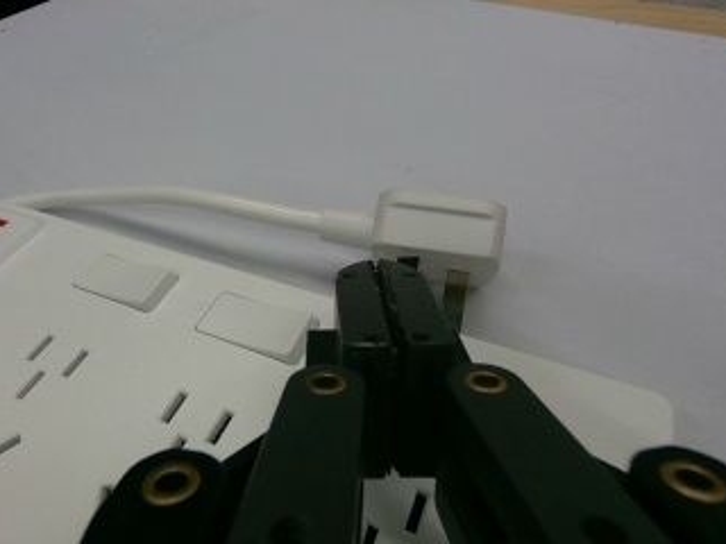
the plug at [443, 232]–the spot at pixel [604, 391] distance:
52 mm
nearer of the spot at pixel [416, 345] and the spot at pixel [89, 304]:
the spot at pixel [416, 345]
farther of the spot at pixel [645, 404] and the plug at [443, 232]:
the plug at [443, 232]
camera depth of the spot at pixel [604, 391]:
107 mm
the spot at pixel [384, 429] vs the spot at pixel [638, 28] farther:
the spot at pixel [638, 28]
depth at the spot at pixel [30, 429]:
105 mm
